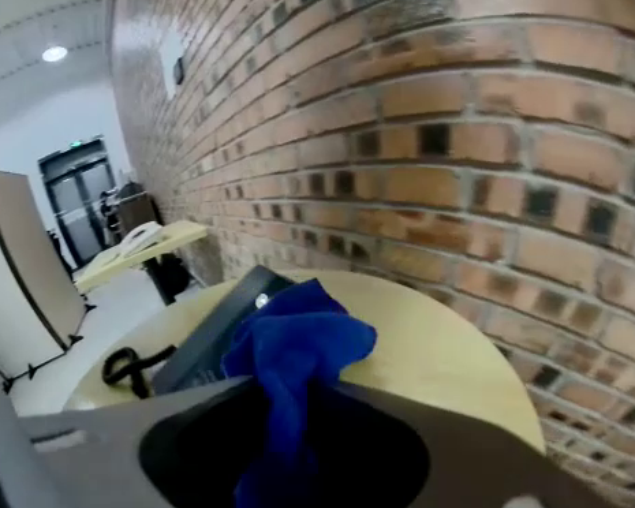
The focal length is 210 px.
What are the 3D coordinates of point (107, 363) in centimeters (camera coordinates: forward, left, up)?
(19.2, 32.1, -16.5)

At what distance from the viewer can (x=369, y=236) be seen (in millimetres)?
373

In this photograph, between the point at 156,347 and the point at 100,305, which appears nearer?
the point at 156,347

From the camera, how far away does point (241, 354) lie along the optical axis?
0.099 metres

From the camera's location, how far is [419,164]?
0.882 ft

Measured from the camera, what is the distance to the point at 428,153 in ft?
0.839

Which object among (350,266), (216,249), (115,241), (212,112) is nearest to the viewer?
(350,266)

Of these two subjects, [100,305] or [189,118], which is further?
[100,305]

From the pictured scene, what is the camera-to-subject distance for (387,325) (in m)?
0.265

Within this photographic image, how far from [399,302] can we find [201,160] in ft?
2.869

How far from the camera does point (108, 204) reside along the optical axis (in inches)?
136.63

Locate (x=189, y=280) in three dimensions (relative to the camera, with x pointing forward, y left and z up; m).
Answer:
(1.922, 1.362, -0.265)

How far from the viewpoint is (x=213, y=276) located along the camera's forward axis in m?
1.314

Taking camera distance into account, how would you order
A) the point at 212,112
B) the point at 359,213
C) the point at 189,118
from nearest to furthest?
1. the point at 359,213
2. the point at 212,112
3. the point at 189,118

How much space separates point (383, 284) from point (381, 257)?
49 millimetres

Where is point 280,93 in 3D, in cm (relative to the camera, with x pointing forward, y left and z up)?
(36.7, 6.5, 33.1)

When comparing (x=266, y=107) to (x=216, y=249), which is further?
(x=216, y=249)

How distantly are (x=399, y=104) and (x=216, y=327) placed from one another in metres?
0.362

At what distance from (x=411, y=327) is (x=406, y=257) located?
122mm

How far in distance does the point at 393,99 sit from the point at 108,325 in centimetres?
251.6

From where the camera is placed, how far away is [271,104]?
1.298ft

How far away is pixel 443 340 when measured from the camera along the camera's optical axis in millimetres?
228

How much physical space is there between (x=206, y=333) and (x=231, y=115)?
583 mm
